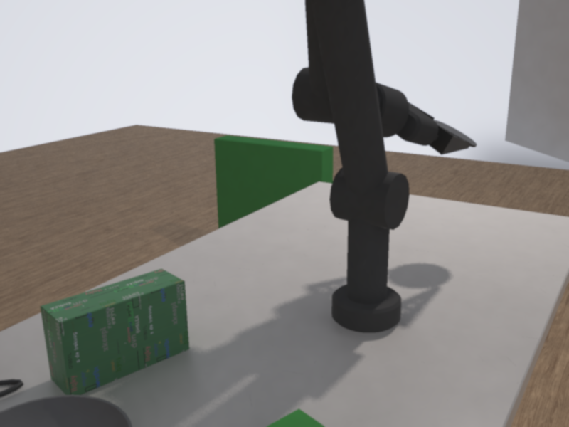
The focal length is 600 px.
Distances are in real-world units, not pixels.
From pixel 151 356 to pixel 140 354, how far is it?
0.054ft

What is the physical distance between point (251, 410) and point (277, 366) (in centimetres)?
9.3

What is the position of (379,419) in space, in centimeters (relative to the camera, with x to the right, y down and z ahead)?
(10.2, 22.2, 64.9)

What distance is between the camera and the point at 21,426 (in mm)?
613

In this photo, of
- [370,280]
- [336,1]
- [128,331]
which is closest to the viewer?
[336,1]

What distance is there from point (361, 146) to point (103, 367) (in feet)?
1.33

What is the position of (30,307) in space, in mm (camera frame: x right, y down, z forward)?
(-998, 371, 2369)

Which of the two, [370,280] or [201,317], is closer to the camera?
[370,280]

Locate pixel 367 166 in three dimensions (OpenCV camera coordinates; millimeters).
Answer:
(104, -59, 755)

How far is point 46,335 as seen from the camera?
2.309 feet

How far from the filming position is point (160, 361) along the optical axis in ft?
2.50

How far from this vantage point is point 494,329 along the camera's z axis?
83.3 centimetres

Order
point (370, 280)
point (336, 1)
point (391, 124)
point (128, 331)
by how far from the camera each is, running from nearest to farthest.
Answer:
1. point (336, 1)
2. point (128, 331)
3. point (370, 280)
4. point (391, 124)

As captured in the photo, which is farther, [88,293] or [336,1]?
[88,293]

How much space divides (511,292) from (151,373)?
562mm

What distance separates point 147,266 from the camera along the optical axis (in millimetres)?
1061

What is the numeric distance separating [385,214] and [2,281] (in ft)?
7.57

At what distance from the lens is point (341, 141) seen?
0.75 metres

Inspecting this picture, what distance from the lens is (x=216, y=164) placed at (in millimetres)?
2563

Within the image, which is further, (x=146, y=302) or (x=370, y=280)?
(x=370, y=280)

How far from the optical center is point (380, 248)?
81.1 centimetres

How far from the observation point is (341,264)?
3.477 ft

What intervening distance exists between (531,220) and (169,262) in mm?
760
